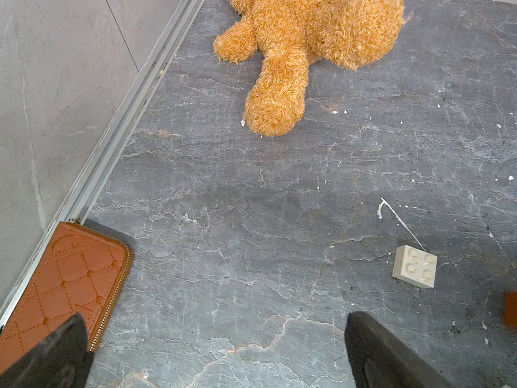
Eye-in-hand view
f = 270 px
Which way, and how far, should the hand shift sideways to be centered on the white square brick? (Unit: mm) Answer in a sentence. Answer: The horizontal offset in the image from the tool tip to the white square brick is 204 millimetres to the right.
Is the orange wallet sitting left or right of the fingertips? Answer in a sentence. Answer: Compared with the jaws, the orange wallet is off to the left.
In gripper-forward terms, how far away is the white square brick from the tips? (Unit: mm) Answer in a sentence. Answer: The forward offset of the white square brick from the gripper's fingertips along the gripper's axis is 151 millimetres.
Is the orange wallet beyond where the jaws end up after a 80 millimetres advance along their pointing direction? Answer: yes
